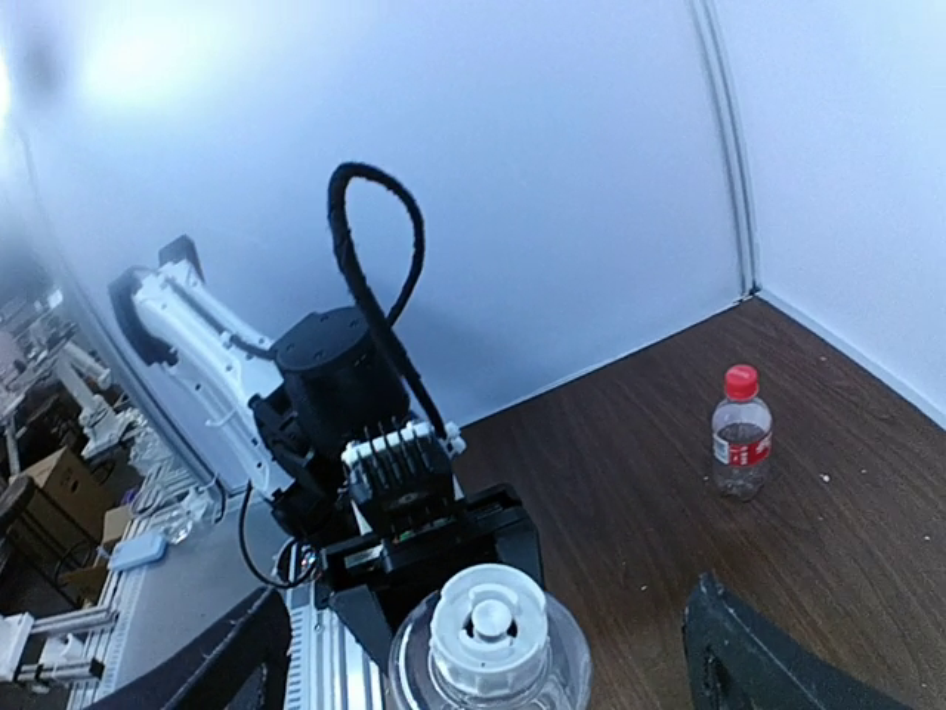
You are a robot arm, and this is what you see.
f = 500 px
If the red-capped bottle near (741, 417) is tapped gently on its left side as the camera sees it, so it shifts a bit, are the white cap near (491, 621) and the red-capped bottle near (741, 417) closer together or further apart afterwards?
Further apart
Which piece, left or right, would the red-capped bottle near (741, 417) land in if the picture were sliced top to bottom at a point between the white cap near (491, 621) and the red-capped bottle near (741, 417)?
Right
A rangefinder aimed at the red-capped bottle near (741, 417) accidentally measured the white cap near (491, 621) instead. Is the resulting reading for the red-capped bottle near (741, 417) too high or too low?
Too low
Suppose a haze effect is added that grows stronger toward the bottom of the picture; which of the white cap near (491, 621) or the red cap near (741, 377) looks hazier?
The white cap
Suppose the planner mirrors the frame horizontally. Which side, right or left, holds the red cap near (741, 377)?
Left
